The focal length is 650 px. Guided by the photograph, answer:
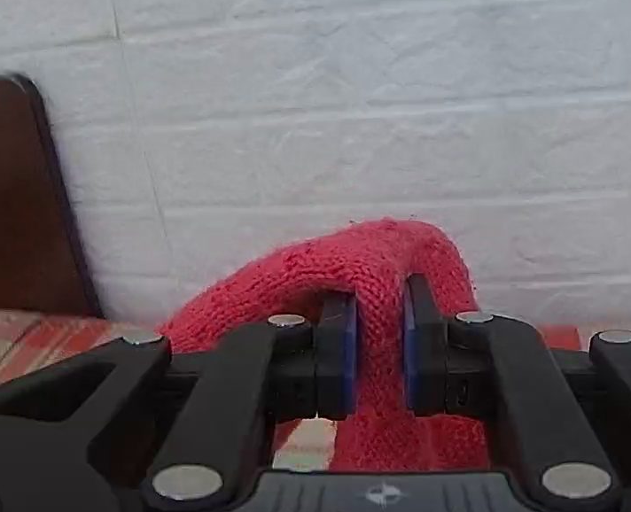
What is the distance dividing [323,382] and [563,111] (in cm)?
40.0

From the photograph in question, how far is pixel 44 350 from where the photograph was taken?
589mm

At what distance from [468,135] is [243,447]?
434mm

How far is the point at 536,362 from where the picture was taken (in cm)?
8.7

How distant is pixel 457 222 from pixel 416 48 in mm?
140

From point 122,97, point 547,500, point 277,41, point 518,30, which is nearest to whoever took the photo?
point 547,500

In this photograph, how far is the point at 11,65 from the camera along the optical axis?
1.839ft

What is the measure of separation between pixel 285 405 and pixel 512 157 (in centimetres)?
41.0

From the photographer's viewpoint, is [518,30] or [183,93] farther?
[183,93]

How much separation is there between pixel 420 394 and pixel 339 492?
4.2cm

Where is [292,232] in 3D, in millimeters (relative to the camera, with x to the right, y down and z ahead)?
(-19, -19, 554)

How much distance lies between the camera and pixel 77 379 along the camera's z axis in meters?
0.087

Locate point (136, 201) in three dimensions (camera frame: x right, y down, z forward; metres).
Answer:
(-0.163, -0.045, 0.587)

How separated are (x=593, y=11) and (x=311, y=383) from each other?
1.307 ft

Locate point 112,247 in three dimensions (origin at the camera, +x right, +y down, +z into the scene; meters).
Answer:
(-0.196, -0.003, 0.622)

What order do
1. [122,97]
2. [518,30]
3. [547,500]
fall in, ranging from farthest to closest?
[122,97]
[518,30]
[547,500]

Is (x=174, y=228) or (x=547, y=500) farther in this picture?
(x=174, y=228)

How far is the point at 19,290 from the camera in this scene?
0.671 m

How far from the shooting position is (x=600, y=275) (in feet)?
1.626

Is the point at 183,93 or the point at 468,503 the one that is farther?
the point at 183,93

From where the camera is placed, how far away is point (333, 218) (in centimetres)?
53.8

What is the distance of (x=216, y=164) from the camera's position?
544 mm

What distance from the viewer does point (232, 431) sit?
0.238ft
